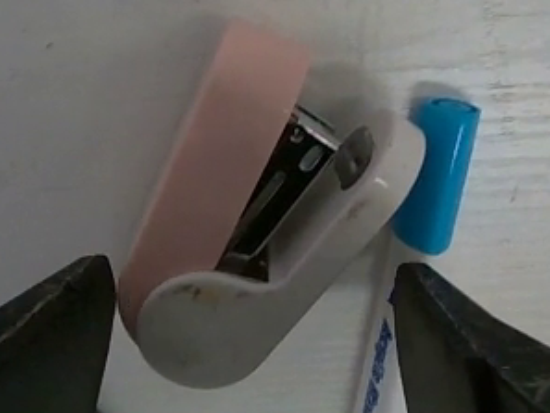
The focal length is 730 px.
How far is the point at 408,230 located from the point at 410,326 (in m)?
0.025

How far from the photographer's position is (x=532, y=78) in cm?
14.7

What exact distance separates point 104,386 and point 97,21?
0.087 meters

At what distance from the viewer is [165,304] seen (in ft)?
0.441

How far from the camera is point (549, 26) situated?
14.3 centimetres

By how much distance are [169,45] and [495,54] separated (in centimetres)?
6.5

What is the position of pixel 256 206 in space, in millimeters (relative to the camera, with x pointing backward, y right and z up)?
(-137, -3, 0)

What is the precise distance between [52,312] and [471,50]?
0.093m

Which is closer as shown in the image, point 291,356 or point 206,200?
point 206,200

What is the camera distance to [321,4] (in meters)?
0.139

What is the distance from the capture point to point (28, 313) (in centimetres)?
11.0

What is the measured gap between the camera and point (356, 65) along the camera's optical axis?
0.144 m

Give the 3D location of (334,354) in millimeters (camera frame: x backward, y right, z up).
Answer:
(-174, 14, -35)

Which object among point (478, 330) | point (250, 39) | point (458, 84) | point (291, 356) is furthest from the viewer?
point (291, 356)

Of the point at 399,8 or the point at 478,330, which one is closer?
the point at 478,330

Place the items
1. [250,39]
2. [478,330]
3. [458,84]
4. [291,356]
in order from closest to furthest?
1. [478,330]
2. [250,39]
3. [458,84]
4. [291,356]

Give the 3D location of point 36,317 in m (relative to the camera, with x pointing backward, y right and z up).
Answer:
(-0.109, -0.036, -0.017)

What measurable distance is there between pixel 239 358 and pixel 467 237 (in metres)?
0.059

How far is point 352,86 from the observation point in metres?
0.146

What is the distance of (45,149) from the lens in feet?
0.486

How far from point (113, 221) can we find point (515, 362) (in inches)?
3.65

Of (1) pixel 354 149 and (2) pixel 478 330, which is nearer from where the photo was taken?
(2) pixel 478 330

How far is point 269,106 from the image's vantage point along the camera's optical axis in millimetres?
124
